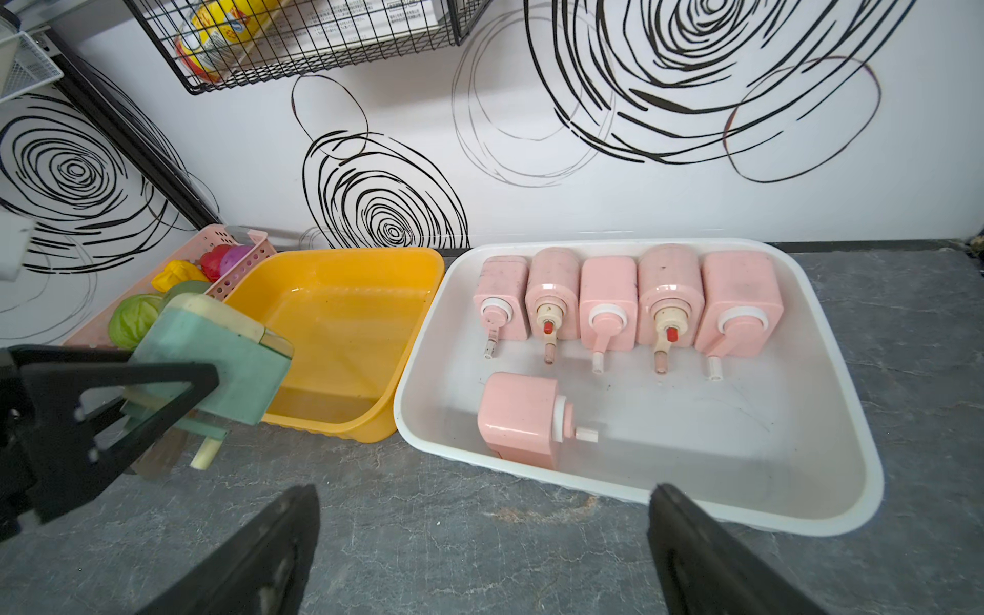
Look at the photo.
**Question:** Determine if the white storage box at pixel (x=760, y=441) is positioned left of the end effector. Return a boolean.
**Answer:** false

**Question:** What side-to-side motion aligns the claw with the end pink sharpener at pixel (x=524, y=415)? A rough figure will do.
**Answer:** right: 33 mm

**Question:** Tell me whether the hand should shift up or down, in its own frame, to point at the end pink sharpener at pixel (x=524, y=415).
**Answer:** down

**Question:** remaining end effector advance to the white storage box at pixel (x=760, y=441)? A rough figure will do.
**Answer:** ~153 mm

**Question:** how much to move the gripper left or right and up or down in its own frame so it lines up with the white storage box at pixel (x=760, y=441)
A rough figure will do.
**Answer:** right: 236 mm, down: 138 mm

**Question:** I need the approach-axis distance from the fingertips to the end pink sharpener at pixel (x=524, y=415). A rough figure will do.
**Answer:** ~151 mm

